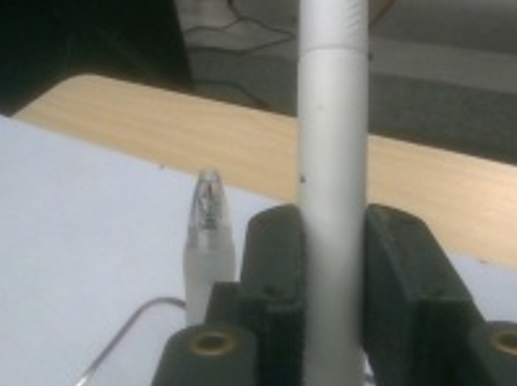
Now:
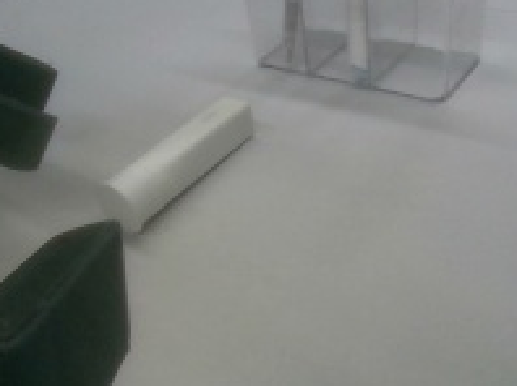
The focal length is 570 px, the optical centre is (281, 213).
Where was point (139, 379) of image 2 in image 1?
out of view
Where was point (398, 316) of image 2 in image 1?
out of view
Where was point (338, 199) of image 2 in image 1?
out of view
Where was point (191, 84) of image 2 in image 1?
out of view
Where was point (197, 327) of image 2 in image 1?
out of view
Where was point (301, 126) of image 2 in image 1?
out of view
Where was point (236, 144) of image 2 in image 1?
out of view
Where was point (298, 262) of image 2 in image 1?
out of view
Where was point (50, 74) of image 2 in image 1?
out of view
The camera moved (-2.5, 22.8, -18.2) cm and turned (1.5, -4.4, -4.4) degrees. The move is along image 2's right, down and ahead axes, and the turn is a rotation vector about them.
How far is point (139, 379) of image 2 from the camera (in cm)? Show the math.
Match in image 1: out of view, so can't triangulate
Depth by eye ≈ 19.7 cm
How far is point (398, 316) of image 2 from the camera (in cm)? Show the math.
Match in image 1: out of view, so can't triangulate
Depth by eye ≈ 20.3 cm
